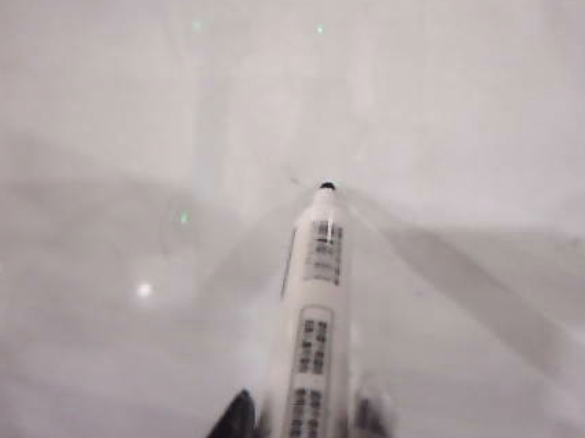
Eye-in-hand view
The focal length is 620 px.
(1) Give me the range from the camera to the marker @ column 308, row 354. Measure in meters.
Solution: 0.112 m.
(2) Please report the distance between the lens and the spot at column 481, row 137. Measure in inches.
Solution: 6.4 in.
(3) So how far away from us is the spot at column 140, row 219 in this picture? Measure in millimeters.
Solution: 218 mm.
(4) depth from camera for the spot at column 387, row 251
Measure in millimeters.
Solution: 188 mm.
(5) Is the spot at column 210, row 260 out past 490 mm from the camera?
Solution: Nope.
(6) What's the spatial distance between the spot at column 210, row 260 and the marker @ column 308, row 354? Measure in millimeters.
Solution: 108 mm.
